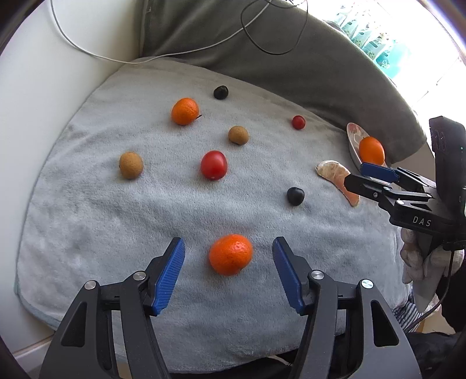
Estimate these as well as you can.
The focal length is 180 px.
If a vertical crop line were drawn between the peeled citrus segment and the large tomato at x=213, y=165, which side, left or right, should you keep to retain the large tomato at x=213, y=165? Left.
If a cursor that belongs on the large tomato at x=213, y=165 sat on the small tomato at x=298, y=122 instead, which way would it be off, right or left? Right.
